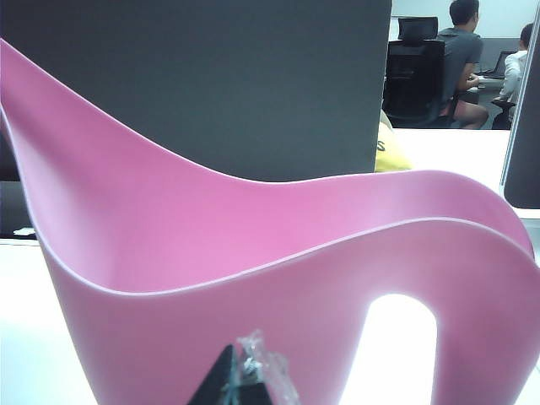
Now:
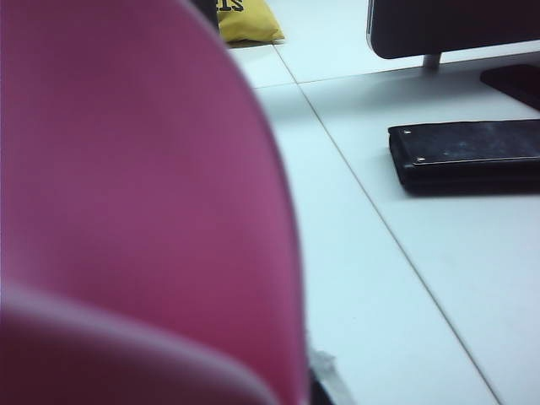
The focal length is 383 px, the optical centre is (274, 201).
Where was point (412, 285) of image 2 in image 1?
out of view
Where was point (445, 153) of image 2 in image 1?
out of view
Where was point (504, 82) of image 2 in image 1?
out of view
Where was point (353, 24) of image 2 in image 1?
[479, 172]
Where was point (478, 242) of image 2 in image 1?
out of view
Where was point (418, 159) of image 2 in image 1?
out of view
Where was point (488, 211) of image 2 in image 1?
out of view
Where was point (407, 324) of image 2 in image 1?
out of view
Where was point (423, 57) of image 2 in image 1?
out of view
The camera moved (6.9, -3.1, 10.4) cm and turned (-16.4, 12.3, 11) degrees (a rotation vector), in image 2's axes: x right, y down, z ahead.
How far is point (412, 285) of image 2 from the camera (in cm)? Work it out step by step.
In image 1: out of view, so can't triangulate
Depth ≈ 25.9 cm
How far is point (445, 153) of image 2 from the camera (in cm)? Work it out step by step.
In image 1: out of view, so can't triangulate
Depth ≈ 33.3 cm
